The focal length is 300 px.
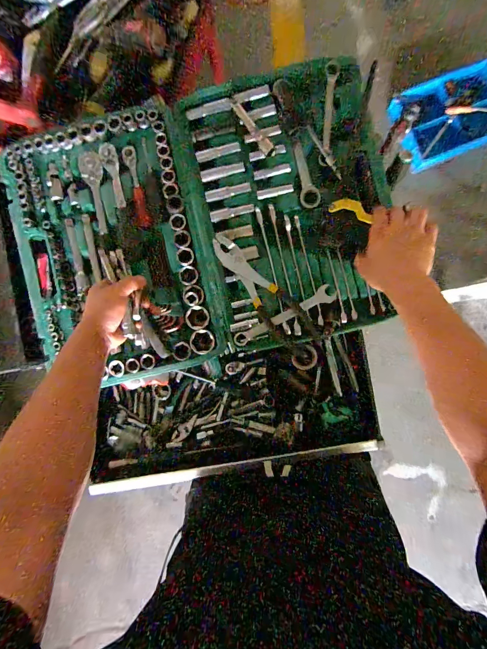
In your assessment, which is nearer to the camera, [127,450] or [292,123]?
[292,123]

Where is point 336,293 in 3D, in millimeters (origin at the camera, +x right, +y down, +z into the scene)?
(157, -53, 493)

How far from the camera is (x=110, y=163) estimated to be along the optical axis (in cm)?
52.9

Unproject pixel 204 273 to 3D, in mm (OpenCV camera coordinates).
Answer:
(-64, -87, 507)

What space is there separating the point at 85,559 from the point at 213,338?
120.3 centimetres

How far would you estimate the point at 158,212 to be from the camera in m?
0.516

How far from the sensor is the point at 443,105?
117.3 cm

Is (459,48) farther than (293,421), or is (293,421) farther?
(459,48)

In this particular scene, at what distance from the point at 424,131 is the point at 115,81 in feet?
4.244

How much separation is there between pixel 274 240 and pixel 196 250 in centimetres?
13.3

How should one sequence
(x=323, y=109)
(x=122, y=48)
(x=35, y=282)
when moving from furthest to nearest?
(x=122, y=48) → (x=35, y=282) → (x=323, y=109)

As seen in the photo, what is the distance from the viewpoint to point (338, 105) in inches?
19.13

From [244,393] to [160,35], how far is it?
770mm

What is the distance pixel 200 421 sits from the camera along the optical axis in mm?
703

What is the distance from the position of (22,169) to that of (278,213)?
1.469 ft

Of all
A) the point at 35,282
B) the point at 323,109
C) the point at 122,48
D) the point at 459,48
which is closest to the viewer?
the point at 323,109

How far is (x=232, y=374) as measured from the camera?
0.667m

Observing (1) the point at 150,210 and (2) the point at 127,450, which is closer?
(1) the point at 150,210

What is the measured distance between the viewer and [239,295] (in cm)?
51.0

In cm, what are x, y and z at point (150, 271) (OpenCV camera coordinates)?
(-15.0, -8.8, 50.1)

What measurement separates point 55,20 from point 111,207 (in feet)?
1.553

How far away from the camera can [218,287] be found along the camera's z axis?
0.509 m

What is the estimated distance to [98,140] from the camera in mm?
527
